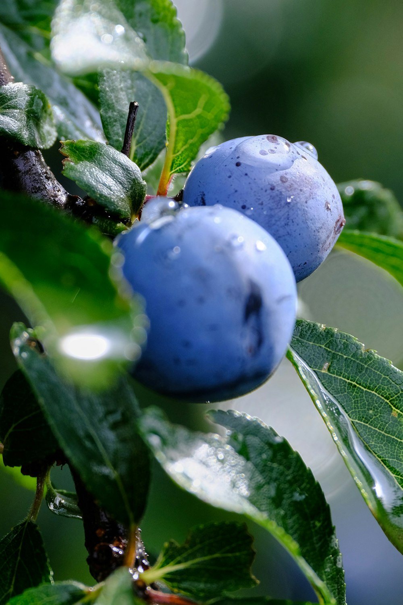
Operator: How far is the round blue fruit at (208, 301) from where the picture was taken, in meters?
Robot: approx. 0.058 m
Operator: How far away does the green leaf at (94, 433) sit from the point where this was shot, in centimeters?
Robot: approx. 6.0 cm
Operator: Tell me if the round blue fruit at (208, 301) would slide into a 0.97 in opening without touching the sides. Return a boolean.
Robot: true
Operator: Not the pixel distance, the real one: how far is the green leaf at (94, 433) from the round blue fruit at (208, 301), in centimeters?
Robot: approx. 1.3 cm
